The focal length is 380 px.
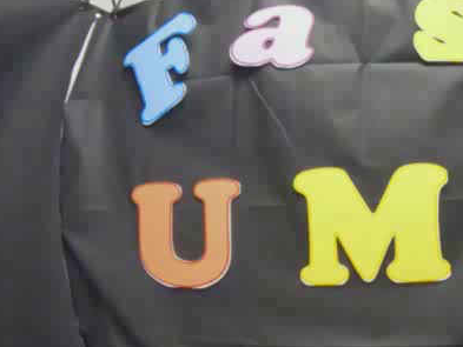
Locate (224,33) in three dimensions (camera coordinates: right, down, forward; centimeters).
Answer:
(-6.7, -48.0, 110.5)

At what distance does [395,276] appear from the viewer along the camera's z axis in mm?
763

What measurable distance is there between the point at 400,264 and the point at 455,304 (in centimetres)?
16.7

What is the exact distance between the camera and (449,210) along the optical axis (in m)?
0.74

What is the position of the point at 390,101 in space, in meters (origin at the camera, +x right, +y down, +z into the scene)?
(0.374, -0.209, 0.861)

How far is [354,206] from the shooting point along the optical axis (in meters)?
0.84

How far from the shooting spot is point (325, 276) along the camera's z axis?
833 millimetres

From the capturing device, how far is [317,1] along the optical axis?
1022 millimetres

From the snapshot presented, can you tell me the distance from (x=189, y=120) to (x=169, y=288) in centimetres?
51.5

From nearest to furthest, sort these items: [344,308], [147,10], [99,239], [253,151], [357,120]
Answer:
1. [344,308]
2. [357,120]
3. [253,151]
4. [99,239]
5. [147,10]

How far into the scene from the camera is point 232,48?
3.519 ft

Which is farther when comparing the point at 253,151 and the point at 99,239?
the point at 99,239

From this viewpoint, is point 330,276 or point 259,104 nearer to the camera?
point 330,276

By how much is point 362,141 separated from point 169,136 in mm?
544

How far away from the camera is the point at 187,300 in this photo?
97.0 centimetres

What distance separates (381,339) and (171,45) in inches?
44.55

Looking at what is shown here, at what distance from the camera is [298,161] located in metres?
0.92

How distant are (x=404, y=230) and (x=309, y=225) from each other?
22.5cm

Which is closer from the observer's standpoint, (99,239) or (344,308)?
(344,308)

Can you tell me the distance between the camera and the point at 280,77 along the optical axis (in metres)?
0.99

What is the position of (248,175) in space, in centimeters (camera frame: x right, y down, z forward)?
(4.2, 0.7, 96.8)

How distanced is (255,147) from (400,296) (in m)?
0.55

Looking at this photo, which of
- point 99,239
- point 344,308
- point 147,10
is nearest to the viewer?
point 344,308
